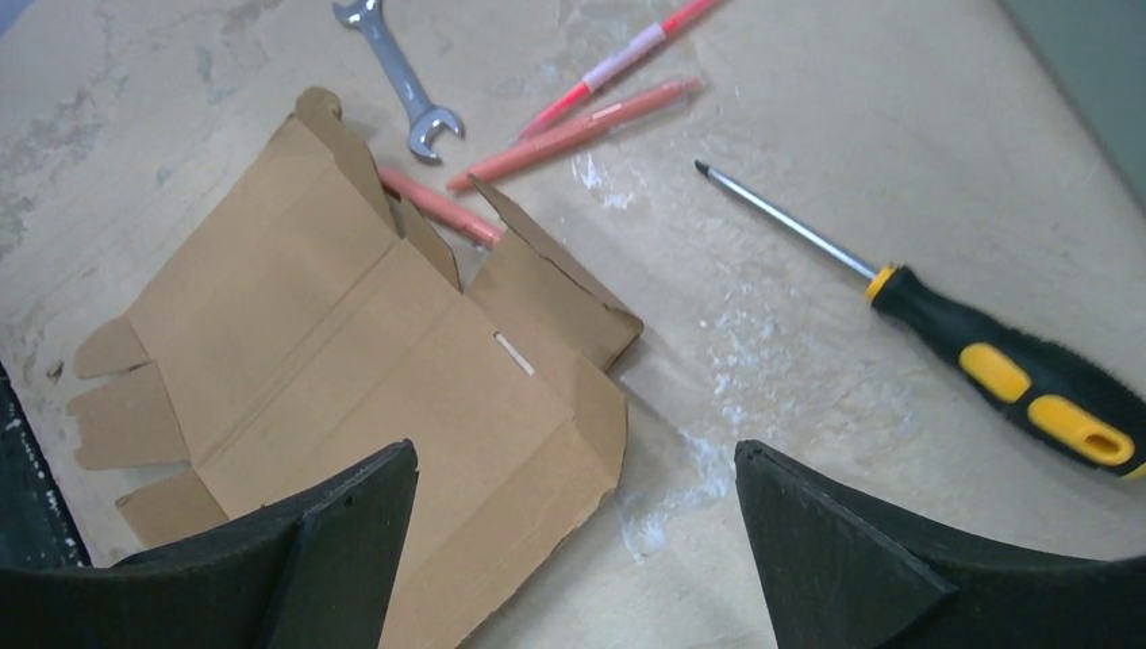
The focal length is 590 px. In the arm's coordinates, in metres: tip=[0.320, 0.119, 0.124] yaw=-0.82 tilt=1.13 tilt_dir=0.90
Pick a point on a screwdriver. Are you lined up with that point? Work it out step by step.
Screwdriver: at (1052, 392)
Spot straight below the gripper: (662, 466)
Offset right in the picture ≈ 0.135 m
Offset up in the picture ≈ 0.017 m
Picture right, in the arm's axes = (cos(yaw), sin(yaw)) = (cos(-0.82), sin(-0.82)) = (0.682, -0.731)
Picture up, in the arm's axes = (-sin(yaw), cos(yaw)) = (0.731, 0.682)
Move = offset right × picture right + offset up × picture up = 0.135 × (0.682, -0.731) + 0.017 × (0.731, 0.682) = (0.104, -0.087) m
Target = tip + move = (0.320, 0.119) + (0.104, -0.087) = (0.424, 0.032) m
Distance to move = √(0.104² + (-0.087)²) = 0.136 m
Lined up (within 0.02 m)? 0.136 ≥ 0.02, so no
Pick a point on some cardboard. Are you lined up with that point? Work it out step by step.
Cardboard: at (304, 348)
Spot straight below the gripper: (662, 466)
Offset right in the picture ≈ -0.203 m
Offset up in the picture ≈ 0.071 m
Picture right, in the arm's axes = (cos(yaw), sin(yaw)) = (cos(-0.82), sin(-0.82)) = (0.682, -0.731)
Picture up, in the arm's axes = (-sin(yaw), cos(yaw)) = (0.731, 0.682)
Move = offset right × picture right + offset up × picture up = -0.203 × (0.682, -0.731) + 0.071 × (0.731, 0.682) = (-0.087, 0.197) m
Target = tip + move = (0.320, 0.119) + (-0.087, 0.197) = (0.233, 0.316) m
Distance to move = √((-0.087)² + 0.197²) = 0.215 m
Lined up (within 0.02 m)? 0.215 ≥ 0.02, so no
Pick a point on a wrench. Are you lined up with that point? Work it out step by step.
Wrench: at (431, 118)
Spot straight below the gripper: (662, 466)
Offset right in the picture ≈ -0.127 m
Offset up in the picture ≈ 0.202 m
Picture right, in the arm's axes = (cos(yaw), sin(yaw)) = (cos(-0.82), sin(-0.82)) = (0.682, -0.731)
Picture up, in the arm's axes = (-sin(yaw), cos(yaw)) = (0.731, 0.682)
Move = offset right × picture right + offset up × picture up = -0.127 × (0.682, -0.731) + 0.202 × (0.731, 0.682) = (0.061, 0.231) m
Target = tip + move = (0.320, 0.119) + (0.061, 0.231) = (0.381, 0.350) m
Distance to move = √(0.061² + 0.231²) = 0.239 m
Lined up (within 0.02 m)? 0.239 ≥ 0.02, so no
